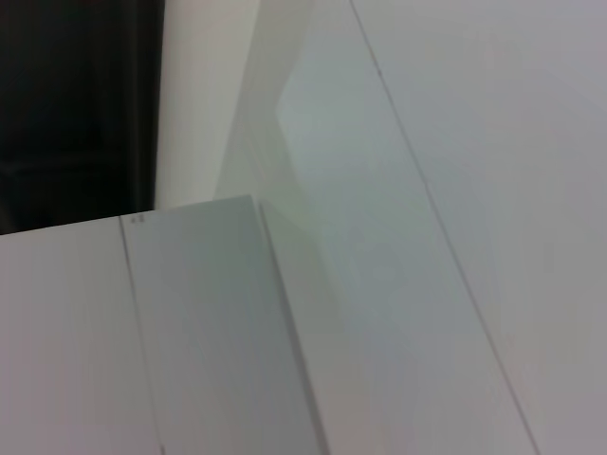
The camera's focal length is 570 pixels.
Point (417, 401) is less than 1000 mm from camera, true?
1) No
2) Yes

2) Yes

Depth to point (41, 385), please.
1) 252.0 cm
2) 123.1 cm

2) 123.1 cm

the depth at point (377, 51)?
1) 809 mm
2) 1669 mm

1) 809 mm

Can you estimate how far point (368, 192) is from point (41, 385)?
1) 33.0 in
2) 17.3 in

1) 33.0 in

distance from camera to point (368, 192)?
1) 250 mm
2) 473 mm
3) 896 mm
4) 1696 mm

3) 896 mm

